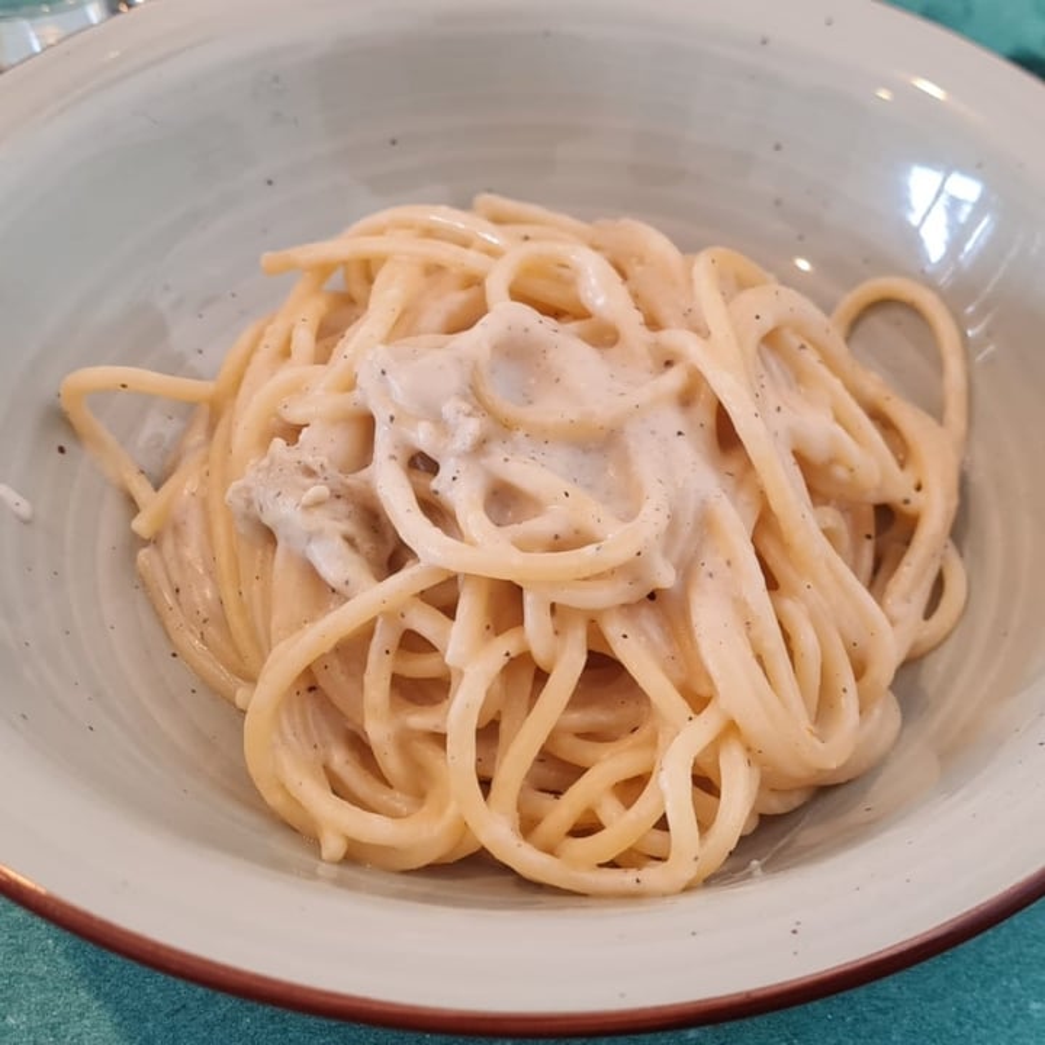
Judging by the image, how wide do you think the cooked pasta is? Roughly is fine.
13 centimetres

